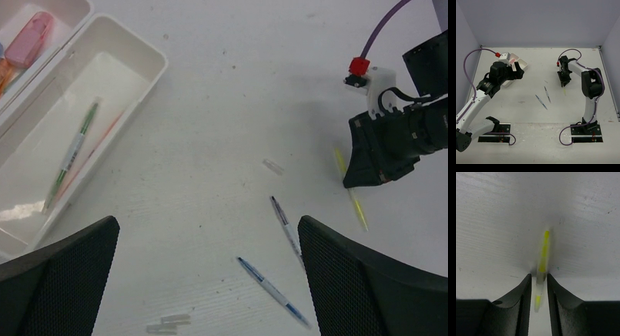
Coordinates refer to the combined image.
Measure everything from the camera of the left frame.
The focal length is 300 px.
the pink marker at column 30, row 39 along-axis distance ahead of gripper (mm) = 285
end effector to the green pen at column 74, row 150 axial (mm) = 190
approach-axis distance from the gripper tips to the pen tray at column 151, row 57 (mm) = 284
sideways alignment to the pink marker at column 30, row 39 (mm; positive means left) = 216
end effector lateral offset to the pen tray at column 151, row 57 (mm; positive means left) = 76
